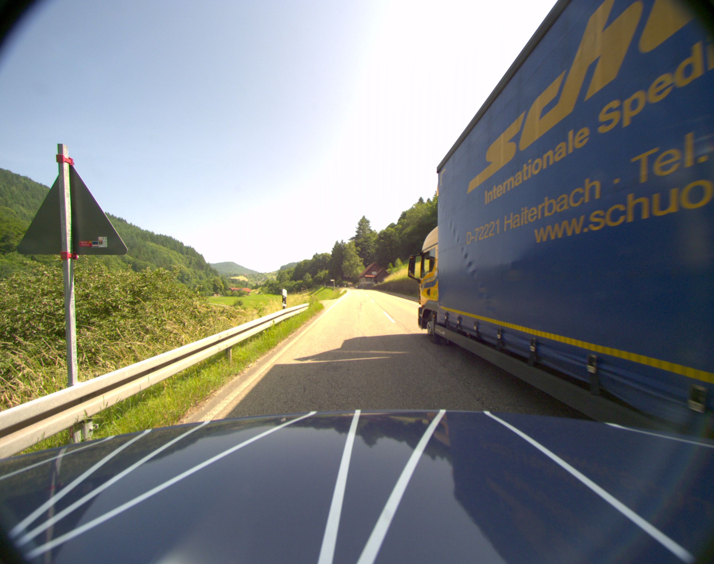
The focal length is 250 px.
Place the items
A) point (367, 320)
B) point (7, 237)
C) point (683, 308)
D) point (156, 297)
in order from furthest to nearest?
point (367, 320)
point (156, 297)
point (7, 237)
point (683, 308)

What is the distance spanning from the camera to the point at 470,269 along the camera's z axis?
12.3 feet

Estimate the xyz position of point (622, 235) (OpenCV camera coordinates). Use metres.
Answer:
(1.71, -0.32, 1.62)

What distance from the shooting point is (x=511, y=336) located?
9.05 feet

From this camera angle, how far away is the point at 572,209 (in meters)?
1.99

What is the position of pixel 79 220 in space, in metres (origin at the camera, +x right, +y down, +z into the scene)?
(-2.23, -0.51, 2.00)

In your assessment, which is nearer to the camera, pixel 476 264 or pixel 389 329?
pixel 476 264

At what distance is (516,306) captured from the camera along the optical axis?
2689mm

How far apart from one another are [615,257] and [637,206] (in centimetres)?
33

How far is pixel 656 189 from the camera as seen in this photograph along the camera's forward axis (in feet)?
4.73

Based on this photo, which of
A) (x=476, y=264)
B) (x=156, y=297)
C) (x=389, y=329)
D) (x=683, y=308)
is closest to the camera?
(x=683, y=308)

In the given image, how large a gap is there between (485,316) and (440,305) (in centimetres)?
224

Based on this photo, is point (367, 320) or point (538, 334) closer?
point (538, 334)

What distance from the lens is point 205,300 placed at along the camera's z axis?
7740 mm

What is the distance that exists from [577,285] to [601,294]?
7.2 inches

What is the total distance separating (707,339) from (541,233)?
4.35 feet

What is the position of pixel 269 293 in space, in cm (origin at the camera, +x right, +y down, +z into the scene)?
(-287, 29, 812)

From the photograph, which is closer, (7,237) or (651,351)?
(651,351)

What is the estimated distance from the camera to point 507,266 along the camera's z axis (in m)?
2.83

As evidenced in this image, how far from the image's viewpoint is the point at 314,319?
11702 millimetres

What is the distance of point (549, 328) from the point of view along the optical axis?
2.22 metres

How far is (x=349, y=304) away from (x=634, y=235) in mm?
18156

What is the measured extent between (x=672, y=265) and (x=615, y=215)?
1.50 ft
